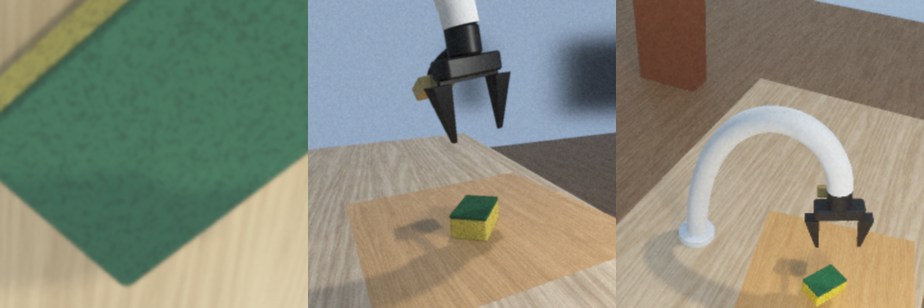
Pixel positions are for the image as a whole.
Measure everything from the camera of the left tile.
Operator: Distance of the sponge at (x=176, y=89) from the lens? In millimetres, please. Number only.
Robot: 190
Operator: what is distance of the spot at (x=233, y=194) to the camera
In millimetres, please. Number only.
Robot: 203
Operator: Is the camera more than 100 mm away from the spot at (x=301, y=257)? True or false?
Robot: true
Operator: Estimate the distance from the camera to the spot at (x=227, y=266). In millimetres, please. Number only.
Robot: 260
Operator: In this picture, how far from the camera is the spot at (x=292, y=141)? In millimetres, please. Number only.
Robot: 196
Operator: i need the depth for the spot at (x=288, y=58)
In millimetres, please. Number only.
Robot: 187
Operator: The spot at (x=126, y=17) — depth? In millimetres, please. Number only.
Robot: 181
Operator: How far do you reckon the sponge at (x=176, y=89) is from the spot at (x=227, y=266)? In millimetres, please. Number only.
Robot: 89
